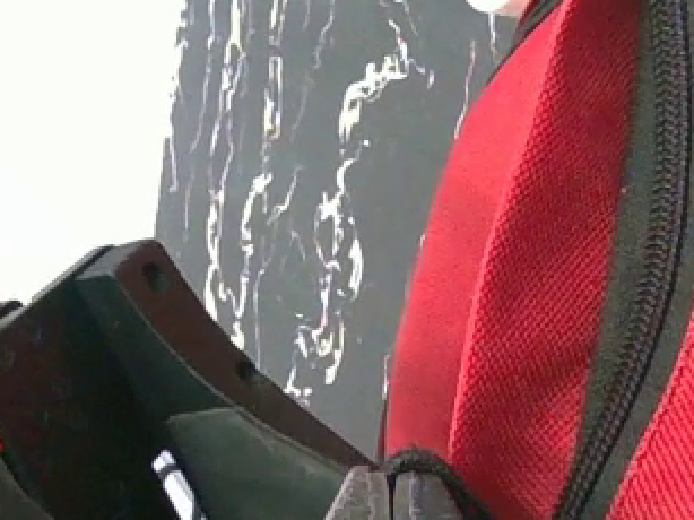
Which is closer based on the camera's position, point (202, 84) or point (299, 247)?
point (299, 247)

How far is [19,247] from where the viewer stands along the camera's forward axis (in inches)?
28.50

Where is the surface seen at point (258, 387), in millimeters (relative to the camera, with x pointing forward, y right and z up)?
(236, -21, -31)

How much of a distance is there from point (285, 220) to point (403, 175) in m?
0.12

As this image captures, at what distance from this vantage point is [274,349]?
55.7cm

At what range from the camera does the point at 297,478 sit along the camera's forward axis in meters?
0.23

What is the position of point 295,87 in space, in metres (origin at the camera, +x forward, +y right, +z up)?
(0.535, -0.026, 0.090)

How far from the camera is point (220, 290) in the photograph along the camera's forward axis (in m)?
0.62

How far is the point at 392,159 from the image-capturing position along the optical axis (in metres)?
0.45

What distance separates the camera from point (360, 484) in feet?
0.42

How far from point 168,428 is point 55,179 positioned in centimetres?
51.5

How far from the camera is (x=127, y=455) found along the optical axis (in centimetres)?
23.1

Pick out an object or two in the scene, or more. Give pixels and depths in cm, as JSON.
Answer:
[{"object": "zipper", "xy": [640, 191], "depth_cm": 16.5}]

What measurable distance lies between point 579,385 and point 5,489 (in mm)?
105

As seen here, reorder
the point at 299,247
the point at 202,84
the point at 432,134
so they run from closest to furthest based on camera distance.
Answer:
1. the point at 432,134
2. the point at 299,247
3. the point at 202,84

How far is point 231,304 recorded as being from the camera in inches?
23.92

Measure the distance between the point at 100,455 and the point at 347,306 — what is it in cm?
26.9

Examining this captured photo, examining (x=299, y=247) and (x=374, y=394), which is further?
(x=299, y=247)
